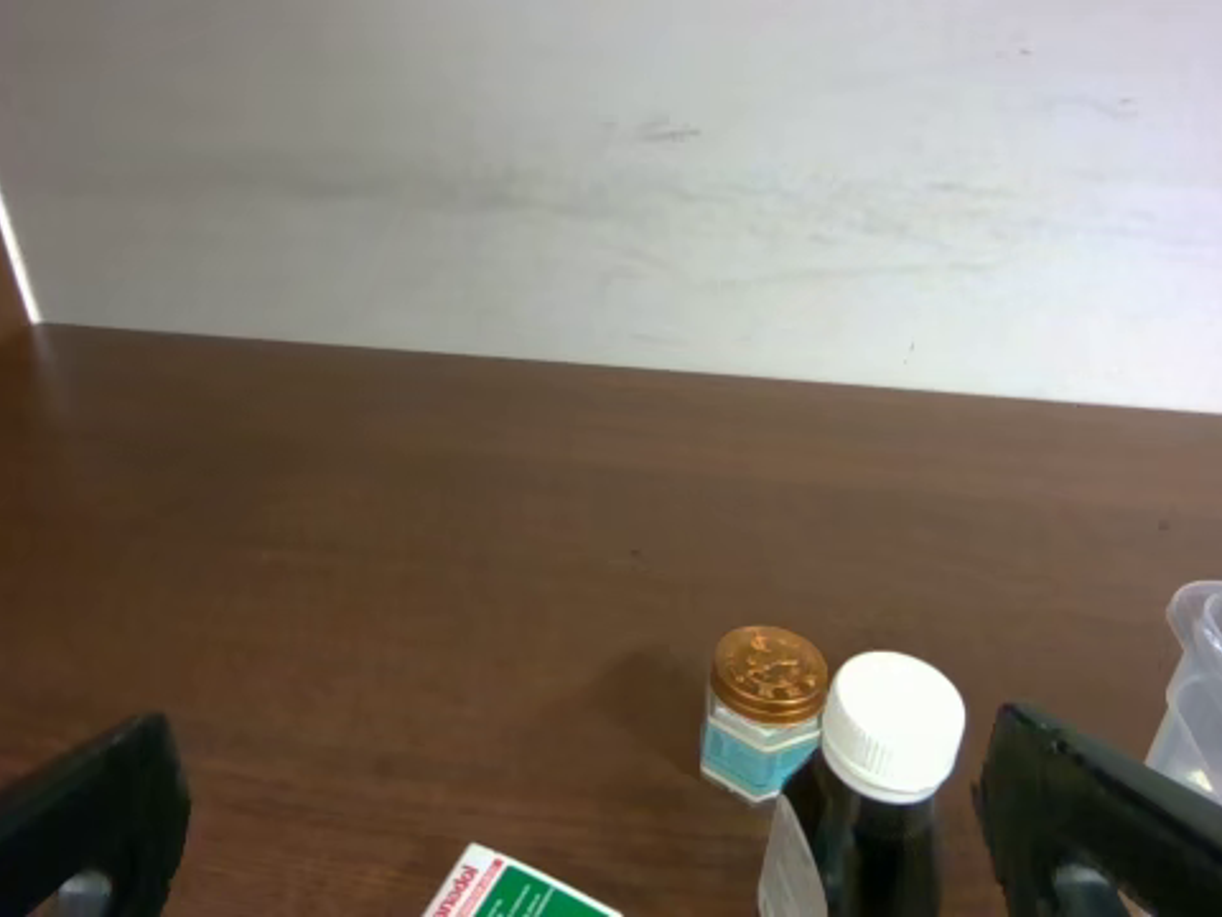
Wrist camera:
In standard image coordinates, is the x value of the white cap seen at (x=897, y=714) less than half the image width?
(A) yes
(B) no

B

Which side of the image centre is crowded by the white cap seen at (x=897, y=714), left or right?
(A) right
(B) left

A

